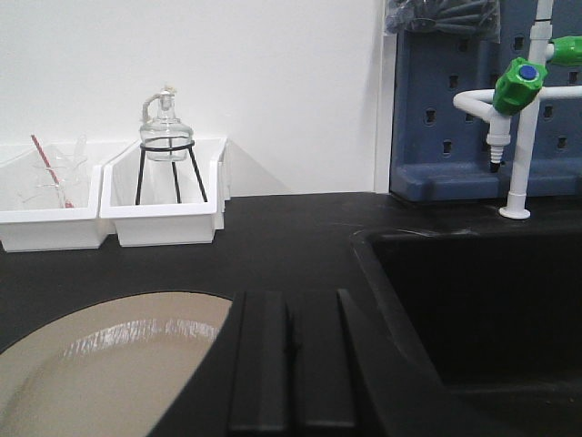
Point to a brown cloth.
brown cloth not found
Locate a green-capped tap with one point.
(517, 86)
